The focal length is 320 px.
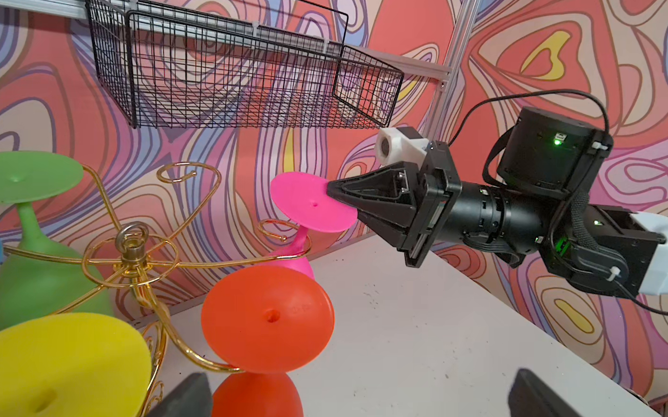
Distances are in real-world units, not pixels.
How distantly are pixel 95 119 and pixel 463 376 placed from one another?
703mm

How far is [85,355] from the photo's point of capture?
0.15 metres

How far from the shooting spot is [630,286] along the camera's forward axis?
258mm

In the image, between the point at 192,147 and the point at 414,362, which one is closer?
the point at 192,147

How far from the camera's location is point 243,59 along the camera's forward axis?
527 millimetres

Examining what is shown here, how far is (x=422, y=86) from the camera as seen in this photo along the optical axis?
2.739 ft

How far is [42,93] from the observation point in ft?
1.31

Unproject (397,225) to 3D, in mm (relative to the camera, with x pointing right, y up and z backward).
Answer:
(57, -14, -280)

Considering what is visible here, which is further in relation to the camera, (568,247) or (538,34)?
(538,34)

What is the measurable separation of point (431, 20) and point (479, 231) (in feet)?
2.13

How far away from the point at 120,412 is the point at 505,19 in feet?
3.03

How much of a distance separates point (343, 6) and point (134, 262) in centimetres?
55.6

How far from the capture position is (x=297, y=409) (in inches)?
9.29

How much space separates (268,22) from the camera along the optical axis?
1.724ft

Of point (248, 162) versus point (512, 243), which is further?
point (248, 162)

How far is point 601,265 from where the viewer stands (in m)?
0.25

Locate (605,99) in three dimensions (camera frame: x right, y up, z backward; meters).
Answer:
(0.554, 0.207, -0.614)
